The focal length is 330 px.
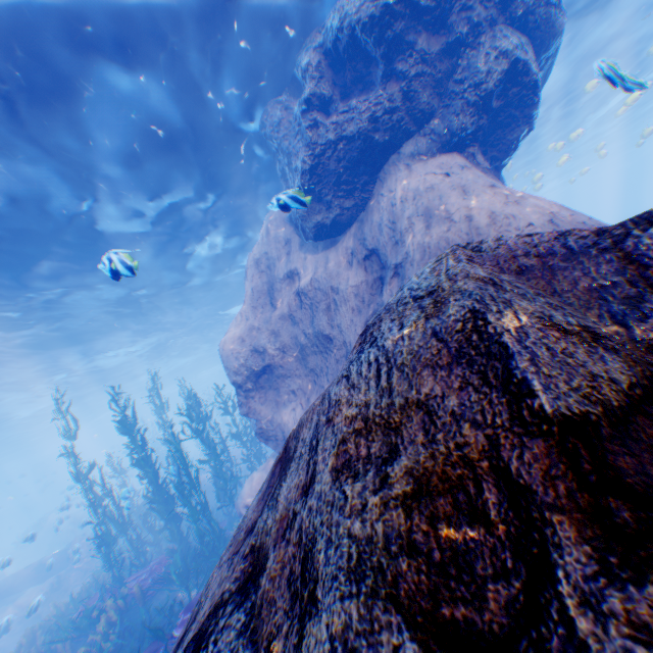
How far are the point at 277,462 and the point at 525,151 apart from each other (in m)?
32.3

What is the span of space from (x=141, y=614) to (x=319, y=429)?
12.0 metres

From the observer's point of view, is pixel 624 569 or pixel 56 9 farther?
pixel 56 9

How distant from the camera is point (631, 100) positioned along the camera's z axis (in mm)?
15719

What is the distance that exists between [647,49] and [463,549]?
3006 centimetres

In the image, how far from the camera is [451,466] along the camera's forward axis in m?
1.17

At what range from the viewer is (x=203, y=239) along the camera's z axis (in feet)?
50.2

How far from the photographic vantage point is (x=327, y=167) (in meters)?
7.92

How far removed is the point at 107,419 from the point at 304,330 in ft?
225

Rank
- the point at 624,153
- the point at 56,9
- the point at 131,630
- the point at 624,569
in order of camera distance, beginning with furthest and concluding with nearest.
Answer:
1. the point at 624,153
2. the point at 131,630
3. the point at 56,9
4. the point at 624,569

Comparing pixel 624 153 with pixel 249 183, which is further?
pixel 624 153

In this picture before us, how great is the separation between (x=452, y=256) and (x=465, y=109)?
652cm

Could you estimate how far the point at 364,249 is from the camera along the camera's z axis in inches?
317

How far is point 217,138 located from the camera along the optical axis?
32.8ft

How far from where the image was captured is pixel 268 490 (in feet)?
7.78

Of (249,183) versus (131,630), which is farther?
(249,183)

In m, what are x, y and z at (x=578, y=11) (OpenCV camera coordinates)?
(9.57, -11.98, 12.42)

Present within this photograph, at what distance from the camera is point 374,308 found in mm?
7473

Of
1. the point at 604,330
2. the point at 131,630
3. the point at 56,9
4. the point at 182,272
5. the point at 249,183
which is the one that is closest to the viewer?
the point at 604,330

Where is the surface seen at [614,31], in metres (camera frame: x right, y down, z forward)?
(13.27, -13.60, 15.03)

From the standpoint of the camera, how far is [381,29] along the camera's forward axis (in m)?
6.41

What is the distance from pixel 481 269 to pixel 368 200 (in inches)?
274

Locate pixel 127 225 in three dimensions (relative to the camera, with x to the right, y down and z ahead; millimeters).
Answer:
(-7236, -3646, 11844)
